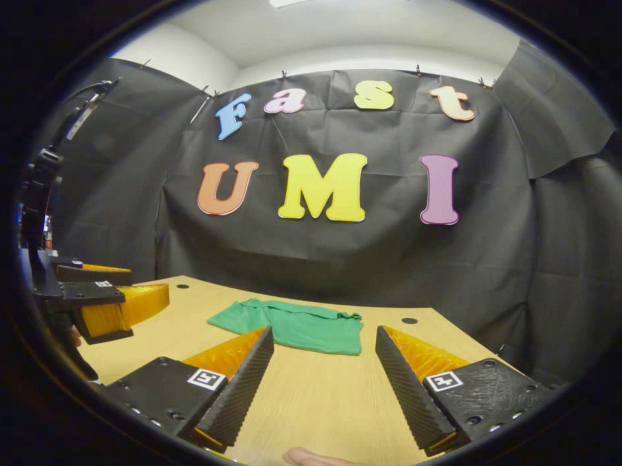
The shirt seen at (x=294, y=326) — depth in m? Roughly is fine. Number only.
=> 0.53
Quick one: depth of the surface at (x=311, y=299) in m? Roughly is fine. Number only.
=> 0.81
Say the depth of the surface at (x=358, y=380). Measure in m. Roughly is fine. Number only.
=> 0.30
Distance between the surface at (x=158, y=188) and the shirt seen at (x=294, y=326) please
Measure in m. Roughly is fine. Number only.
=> 1.02
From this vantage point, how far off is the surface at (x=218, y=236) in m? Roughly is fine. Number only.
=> 0.88
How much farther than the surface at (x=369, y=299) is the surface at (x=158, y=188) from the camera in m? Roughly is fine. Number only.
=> 0.12
